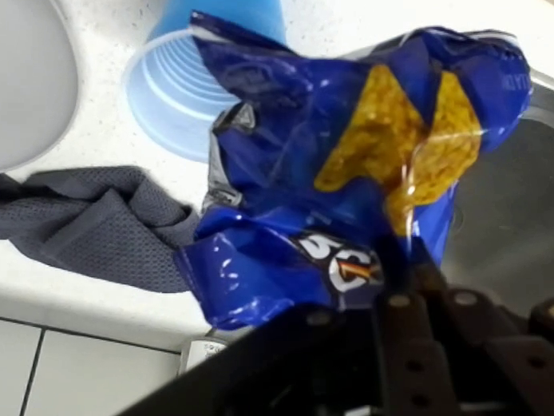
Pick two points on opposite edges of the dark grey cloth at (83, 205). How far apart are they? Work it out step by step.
Physical size ≈ 9.7 cm
Edges: (68, 270), (92, 168)
Apparent size = √((92 − 68)² + (270 − 168)²) = 105 px
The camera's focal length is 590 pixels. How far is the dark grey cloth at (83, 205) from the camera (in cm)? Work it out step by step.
Depth = focal length × physical size / apparent size = 590 × 9.7 / 105 = 54.5 cm
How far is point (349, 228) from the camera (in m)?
0.153
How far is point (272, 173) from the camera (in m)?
0.152
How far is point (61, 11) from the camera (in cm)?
38.3
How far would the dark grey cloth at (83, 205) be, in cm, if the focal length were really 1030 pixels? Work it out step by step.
Depth = focal length × physical size / apparent size = 1030 × 9.7 / 105 = 95.2 cm
